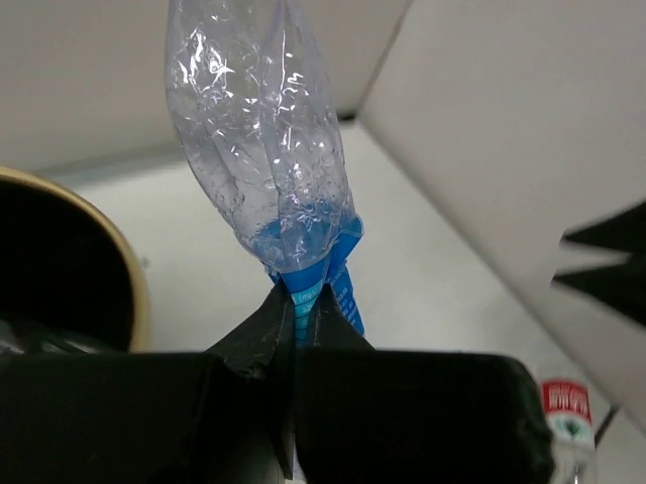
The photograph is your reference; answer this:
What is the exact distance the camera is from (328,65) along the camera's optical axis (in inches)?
28.18

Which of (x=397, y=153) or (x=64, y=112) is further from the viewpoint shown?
(x=397, y=153)

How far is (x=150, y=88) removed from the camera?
1.783 ft

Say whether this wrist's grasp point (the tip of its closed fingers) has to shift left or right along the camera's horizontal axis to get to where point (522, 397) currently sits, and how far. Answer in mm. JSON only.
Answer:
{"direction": "right", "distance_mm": 22}

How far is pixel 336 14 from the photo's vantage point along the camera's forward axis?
2.057 ft

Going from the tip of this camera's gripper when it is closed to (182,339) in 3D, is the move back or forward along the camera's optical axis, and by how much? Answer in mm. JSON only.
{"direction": "forward", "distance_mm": 327}

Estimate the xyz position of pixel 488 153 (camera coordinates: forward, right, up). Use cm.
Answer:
(67.6, 28.3, 15.8)

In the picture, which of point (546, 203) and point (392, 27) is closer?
point (546, 203)

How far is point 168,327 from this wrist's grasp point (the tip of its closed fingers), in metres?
0.38

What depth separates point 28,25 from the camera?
1.320ft

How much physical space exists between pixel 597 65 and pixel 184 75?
0.59m

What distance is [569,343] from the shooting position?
67.1 cm

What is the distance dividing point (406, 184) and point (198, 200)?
1.321ft

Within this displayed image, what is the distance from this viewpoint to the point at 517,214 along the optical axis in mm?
671

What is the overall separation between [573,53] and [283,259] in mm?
603

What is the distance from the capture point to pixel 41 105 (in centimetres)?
47.4

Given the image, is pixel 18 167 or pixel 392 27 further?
pixel 392 27

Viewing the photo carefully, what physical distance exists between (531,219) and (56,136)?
72.0 cm

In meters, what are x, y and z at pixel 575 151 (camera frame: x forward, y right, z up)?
(0.570, 0.367, 0.137)

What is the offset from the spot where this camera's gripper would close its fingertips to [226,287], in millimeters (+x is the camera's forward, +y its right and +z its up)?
(383, -123, -40)

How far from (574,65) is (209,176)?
601 millimetres

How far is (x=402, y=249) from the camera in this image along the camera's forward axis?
2.225 ft

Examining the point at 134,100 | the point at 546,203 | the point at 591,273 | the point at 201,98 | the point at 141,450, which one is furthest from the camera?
the point at 546,203

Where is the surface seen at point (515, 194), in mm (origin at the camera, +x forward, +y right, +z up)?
(663, 323, 87)

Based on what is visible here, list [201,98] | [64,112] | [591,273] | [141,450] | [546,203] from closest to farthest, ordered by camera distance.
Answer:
[141,450] < [201,98] < [591,273] < [64,112] < [546,203]

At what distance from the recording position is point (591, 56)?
519 millimetres

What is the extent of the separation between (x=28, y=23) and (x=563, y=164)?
69.5 centimetres
